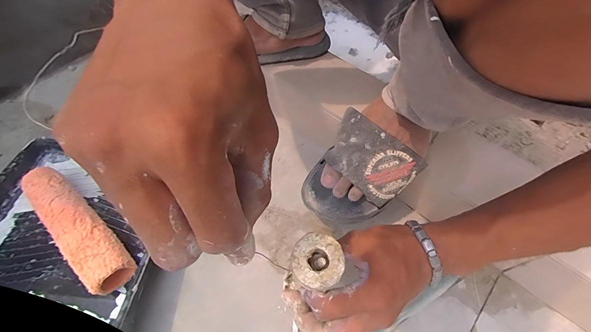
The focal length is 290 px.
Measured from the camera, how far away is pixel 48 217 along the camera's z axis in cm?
39.6

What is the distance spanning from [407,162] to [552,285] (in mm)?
258

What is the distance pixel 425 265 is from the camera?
247 millimetres

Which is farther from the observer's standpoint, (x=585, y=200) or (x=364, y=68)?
(x=364, y=68)

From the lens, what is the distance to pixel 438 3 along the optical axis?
17.2 cm

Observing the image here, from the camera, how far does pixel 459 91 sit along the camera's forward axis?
0.648ft

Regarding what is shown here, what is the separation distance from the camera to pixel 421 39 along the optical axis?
21.6 centimetres

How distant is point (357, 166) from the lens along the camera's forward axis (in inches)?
15.13

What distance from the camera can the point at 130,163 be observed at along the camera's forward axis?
9.5cm

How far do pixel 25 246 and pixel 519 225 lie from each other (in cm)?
60.6

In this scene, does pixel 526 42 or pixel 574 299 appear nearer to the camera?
pixel 526 42

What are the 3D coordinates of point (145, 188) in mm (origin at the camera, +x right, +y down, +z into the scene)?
(-52, 8, 100)

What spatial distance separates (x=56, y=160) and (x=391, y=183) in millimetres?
553

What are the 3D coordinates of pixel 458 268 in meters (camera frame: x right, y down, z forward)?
(0.144, 0.091, 0.256)

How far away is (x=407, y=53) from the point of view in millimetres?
250

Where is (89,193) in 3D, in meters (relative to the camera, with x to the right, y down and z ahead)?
(-0.333, 0.044, 0.467)

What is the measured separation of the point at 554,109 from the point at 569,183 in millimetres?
149

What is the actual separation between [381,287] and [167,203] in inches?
7.14

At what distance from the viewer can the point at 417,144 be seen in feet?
1.296

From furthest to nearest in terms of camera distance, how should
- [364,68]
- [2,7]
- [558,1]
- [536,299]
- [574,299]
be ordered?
1. [364,68]
2. [2,7]
3. [536,299]
4. [574,299]
5. [558,1]

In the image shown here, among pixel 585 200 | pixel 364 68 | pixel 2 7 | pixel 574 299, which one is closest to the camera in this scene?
pixel 585 200

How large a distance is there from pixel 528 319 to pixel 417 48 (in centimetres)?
41.9

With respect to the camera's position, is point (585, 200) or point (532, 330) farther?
point (532, 330)
